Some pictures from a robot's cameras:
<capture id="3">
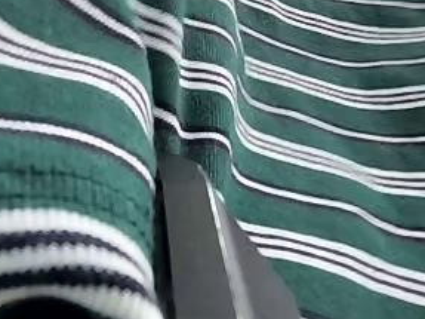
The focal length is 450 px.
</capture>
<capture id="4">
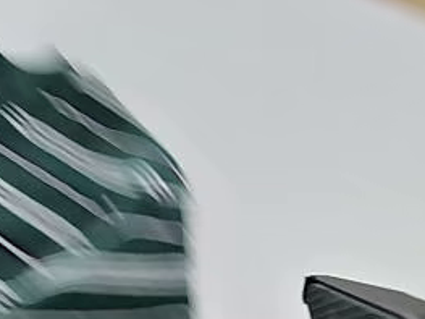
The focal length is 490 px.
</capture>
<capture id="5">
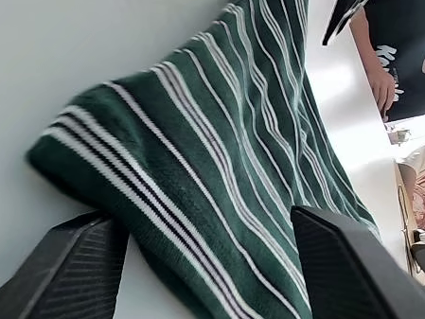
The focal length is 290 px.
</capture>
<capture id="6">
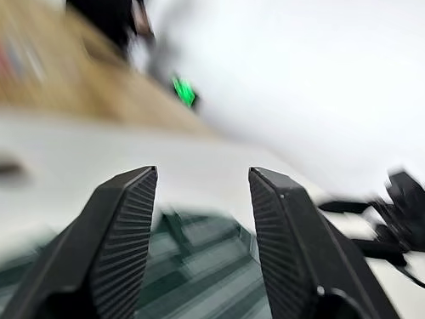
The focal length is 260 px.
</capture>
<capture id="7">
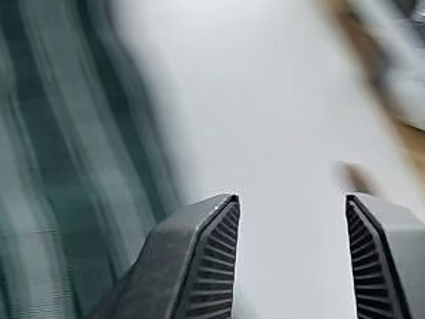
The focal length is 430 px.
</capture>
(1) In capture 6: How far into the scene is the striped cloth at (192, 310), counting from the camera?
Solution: 238 millimeters
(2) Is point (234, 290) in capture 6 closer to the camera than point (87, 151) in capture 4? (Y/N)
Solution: N
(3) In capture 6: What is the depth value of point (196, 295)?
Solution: 253 millimeters
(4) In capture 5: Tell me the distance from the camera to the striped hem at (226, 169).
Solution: 122 millimeters
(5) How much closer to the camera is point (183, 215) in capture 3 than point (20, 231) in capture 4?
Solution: 124 millimeters
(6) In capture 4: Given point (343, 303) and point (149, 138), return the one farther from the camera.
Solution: point (149, 138)
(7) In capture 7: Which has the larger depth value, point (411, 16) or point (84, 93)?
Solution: point (411, 16)
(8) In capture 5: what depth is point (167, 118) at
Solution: 99 millimeters
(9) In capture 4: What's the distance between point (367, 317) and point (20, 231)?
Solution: 151 millimeters
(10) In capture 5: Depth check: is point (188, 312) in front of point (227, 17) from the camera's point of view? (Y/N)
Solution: Y
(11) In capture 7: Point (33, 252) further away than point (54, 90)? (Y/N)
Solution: N
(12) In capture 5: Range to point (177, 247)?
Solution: 91 millimeters
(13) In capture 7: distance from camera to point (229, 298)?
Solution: 86 millimeters
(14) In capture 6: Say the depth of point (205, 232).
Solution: 347 millimeters
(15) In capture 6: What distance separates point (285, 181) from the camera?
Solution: 78 millimeters
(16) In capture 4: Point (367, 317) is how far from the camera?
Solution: 79 millimeters
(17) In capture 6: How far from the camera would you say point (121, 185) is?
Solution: 76 millimeters
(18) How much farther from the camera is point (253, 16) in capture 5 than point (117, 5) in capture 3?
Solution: 110 millimeters
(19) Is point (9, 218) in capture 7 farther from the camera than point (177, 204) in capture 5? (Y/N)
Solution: Y
